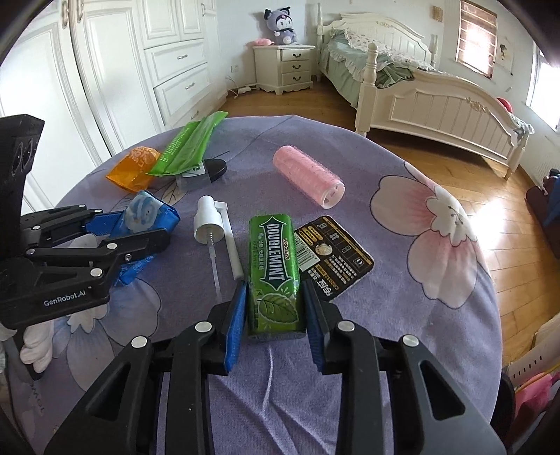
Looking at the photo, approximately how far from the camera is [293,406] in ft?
0.290

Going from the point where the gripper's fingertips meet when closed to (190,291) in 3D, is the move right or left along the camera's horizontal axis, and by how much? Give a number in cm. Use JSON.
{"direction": "left", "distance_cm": 5.8}

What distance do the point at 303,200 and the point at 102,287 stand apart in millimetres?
158

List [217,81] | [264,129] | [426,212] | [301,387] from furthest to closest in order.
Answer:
[217,81] > [264,129] > [426,212] > [301,387]

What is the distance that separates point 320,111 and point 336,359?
6.340 ft

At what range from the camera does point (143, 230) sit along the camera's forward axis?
14.2 cm

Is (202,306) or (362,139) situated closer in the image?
(202,306)

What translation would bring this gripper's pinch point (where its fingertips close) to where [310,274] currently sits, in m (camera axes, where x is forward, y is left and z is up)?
(0.005, -0.022, 0.011)

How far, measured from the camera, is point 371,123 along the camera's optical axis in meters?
1.111

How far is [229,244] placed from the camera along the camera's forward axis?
0.500 feet

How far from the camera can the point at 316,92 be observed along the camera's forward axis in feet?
6.506

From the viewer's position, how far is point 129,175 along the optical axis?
0.655 feet

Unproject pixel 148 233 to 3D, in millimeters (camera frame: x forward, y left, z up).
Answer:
(127, 85, 0)

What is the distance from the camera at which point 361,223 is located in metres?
0.160

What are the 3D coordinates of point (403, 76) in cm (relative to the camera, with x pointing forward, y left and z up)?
(81.8, -74.0, 90.6)

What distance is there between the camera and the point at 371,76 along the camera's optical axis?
0.853 meters

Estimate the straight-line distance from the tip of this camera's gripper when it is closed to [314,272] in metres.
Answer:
0.028

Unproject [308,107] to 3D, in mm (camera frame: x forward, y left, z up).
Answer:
(1688, -303, 1144)

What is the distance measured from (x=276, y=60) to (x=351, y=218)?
2334mm

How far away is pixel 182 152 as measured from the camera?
212 mm

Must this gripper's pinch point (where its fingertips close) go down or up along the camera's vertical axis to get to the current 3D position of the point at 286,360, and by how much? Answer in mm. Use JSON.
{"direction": "down", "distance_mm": 34}

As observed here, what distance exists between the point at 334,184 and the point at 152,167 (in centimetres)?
19.1

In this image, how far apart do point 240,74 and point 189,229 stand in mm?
2530

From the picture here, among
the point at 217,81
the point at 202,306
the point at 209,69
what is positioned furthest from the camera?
the point at 217,81

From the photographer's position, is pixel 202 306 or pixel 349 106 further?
pixel 349 106

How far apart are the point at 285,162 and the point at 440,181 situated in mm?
1360

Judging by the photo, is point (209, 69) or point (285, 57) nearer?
point (209, 69)
